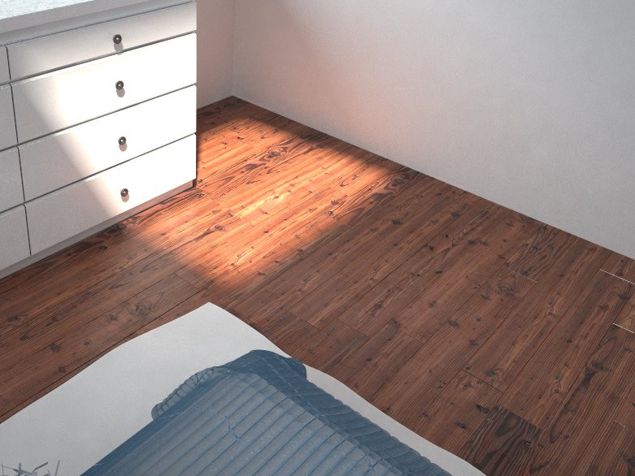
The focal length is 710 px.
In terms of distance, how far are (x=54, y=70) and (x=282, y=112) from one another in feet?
5.16

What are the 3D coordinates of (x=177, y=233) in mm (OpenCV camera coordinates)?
(-520, -18, 2648)

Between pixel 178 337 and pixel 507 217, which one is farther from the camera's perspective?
pixel 507 217

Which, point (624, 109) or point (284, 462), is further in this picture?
point (624, 109)

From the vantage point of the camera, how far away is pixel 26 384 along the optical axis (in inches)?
78.9

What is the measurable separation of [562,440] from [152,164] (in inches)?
63.7

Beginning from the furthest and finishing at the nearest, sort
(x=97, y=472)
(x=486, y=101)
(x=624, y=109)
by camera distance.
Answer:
(x=486, y=101), (x=624, y=109), (x=97, y=472)

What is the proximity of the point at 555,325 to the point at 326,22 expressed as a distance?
5.36ft

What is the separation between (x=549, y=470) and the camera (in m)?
1.94

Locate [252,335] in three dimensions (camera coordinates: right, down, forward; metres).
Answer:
(-0.20, 0.29, 2.23)

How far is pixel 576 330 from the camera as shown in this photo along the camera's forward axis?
2.39 metres

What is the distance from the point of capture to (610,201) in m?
2.71

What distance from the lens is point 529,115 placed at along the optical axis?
2.75 metres

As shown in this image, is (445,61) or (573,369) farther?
(445,61)

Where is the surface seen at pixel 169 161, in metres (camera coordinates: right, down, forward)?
(-0.57, -0.29, 2.71)

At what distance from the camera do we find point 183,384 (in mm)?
1802

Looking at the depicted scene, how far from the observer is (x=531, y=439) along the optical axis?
2.02m

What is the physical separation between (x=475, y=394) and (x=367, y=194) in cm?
109

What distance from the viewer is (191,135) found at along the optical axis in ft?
9.04

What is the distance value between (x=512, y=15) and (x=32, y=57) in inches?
67.7

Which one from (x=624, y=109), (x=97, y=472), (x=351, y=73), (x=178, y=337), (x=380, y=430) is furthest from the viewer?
(x=351, y=73)

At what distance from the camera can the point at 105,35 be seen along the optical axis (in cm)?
221

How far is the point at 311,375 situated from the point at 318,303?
33 cm
